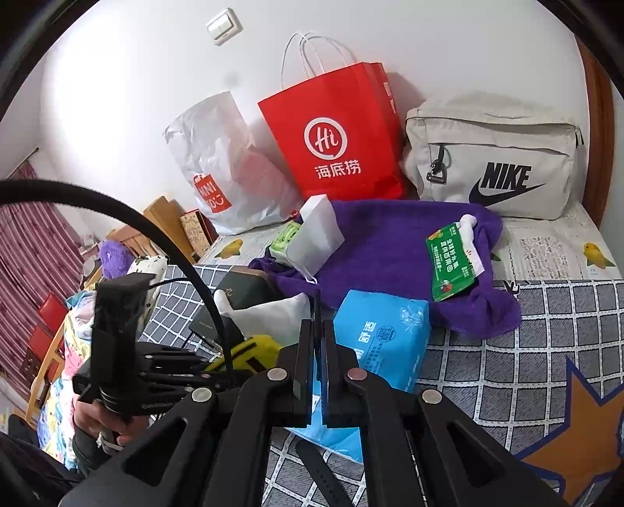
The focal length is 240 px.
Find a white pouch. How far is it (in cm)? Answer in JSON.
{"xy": [316, 234], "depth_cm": 37.1}
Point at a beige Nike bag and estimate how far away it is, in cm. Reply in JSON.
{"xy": [495, 156], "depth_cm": 26.1}
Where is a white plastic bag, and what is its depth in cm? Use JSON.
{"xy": [218, 164], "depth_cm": 43.2}
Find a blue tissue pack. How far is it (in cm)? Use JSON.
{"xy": [386, 335], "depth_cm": 19.5}
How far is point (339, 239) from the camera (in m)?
0.397
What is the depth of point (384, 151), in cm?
36.7
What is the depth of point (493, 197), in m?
0.292
